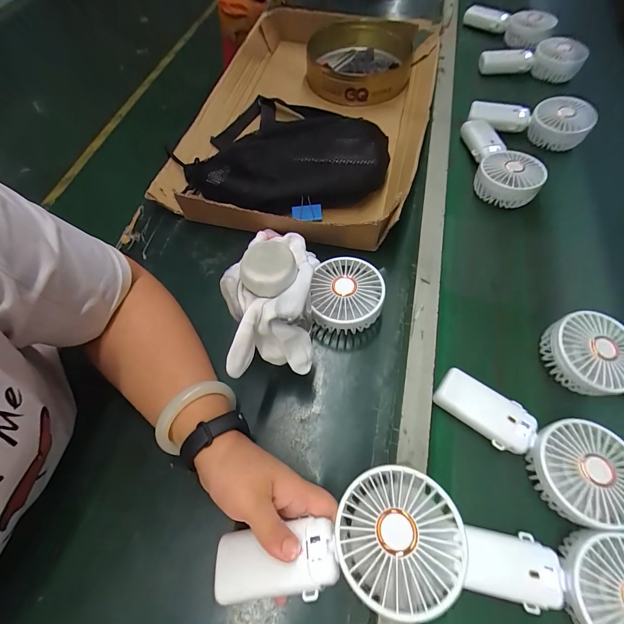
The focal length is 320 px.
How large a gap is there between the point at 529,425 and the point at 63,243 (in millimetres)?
443

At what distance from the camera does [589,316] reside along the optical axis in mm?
356

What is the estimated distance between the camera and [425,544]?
0.214 m

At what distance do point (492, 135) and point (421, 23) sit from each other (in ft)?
0.973

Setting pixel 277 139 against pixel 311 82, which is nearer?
pixel 277 139

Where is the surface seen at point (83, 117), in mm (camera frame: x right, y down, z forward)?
(-1071, -914, 1509)

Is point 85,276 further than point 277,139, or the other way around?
point 277,139

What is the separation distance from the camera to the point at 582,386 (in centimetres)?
33.7

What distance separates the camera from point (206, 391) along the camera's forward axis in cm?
29.2

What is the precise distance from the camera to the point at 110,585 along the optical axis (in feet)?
0.912

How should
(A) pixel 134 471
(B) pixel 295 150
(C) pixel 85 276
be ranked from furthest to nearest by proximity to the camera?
1. (B) pixel 295 150
2. (A) pixel 134 471
3. (C) pixel 85 276

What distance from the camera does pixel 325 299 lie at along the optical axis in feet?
1.163

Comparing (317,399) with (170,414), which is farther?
(317,399)

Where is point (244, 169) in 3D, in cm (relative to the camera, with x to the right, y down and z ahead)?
(-9.2, -19.4, 43.8)

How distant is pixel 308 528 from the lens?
0.247 meters

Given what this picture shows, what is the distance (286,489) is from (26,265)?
0.794 feet

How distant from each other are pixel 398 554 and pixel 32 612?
0.311 meters

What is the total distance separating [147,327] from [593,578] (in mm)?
434

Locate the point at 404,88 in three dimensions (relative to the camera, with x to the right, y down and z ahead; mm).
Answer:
(177, -424, 612)

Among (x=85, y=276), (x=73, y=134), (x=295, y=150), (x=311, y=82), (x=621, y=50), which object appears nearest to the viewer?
(x=85, y=276)

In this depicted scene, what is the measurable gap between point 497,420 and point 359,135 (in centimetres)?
39.2

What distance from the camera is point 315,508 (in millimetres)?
258

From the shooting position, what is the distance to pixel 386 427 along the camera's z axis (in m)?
0.331
